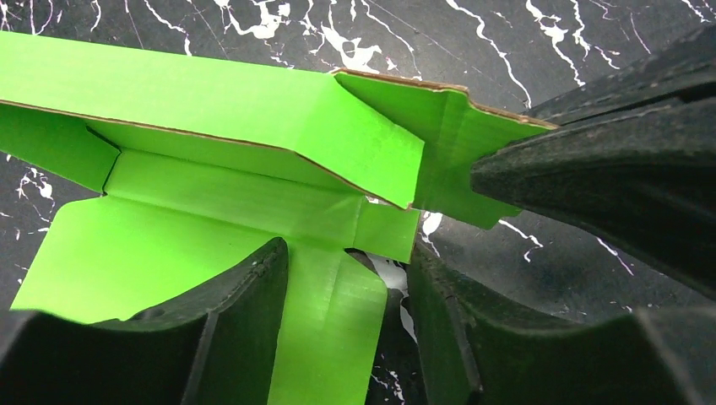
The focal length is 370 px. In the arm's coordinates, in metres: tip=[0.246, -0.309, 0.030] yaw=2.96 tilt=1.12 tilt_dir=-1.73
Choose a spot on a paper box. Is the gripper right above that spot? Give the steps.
Paper box: pixel (235, 153)
Where the gripper would land: (345, 250)
Offset right in the picture ≈ -0.044 m
Offset up in the picture ≈ 0.036 m
Picture right, in the arm's axes = (cos(yaw), sin(yaw)) = (cos(2.96), sin(2.96)) = (-0.984, 0.181)
Picture up, in the arm's axes = (-sin(yaw), cos(yaw)) = (-0.181, -0.984)
Move = offset right · picture right + offset up · picture up = -0.044 · (-0.984, 0.181) + 0.036 · (-0.181, -0.984) = (0.037, -0.043) m
Target = tip + move = (0.246, -0.309) + (0.037, -0.043) = (0.283, -0.352) m
Length of the move = √(0.037² + (-0.043)²) = 0.057 m
Lined up (within 0.02 m)? 0.057 ≥ 0.02, so no
